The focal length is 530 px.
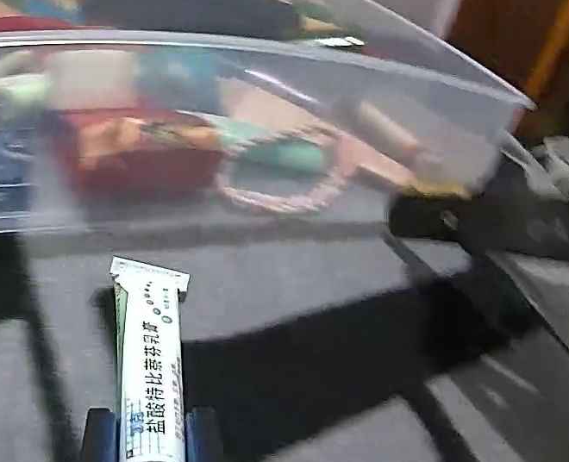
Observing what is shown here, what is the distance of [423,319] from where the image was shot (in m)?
0.19

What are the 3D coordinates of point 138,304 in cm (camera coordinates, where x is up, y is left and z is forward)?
(-2.0, 3.9, 13.7)

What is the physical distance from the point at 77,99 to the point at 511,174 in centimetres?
29.7

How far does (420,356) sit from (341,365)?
0.105 ft

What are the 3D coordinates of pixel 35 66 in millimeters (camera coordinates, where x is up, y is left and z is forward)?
(48, 66, 131)

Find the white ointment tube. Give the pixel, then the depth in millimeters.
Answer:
[151,375], 121 millimeters

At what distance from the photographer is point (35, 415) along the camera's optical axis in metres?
0.12

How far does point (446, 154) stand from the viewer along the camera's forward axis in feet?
0.74

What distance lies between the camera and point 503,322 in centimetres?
20.4

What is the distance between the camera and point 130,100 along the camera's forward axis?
0.498 feet

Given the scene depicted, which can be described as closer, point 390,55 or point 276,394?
point 276,394

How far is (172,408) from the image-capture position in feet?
0.38

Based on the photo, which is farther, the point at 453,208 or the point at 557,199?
the point at 453,208

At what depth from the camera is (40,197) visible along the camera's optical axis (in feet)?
0.53

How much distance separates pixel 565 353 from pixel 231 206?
15.5 centimetres

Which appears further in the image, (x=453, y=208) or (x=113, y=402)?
(x=453, y=208)

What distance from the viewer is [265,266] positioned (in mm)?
188

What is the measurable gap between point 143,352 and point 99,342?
2.2 centimetres
